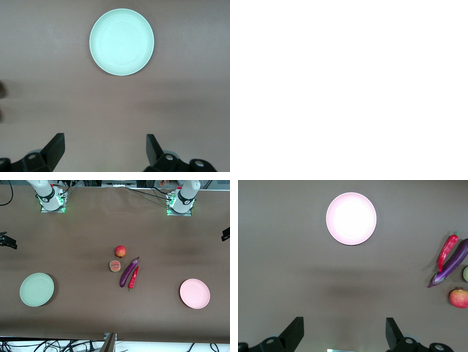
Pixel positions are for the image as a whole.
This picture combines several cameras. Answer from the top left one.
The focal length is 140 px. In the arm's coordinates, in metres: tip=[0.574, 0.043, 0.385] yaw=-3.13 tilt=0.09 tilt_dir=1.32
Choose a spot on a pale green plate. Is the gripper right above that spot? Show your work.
Pale green plate: at (121, 42)
Spot straight below the gripper: (114, 81)
Error right in the image ≈ 0.030 m
Error up in the image ≈ 0.148 m
Image right, in the arm's axes = (cos(yaw), sin(yaw)) = (cos(-3.13), sin(-3.13)) = (-1.000, -0.012)
Image up, in the arm's axes = (-sin(yaw), cos(yaw)) = (0.012, -1.000)
Move = error right × image right + error up × image up = 0.030 × (-1.000, -0.012) + 0.148 × (0.012, -1.000) = (-0.028, -0.148) m
Target = tip + move = (0.574, 0.043) + (-0.028, -0.148) = (0.546, -0.105) m
Distance to move = √((-0.028)² + (-0.148)²) = 0.151 m
Lined up (within 0.02 m)? 0.151 ≥ 0.02, so no
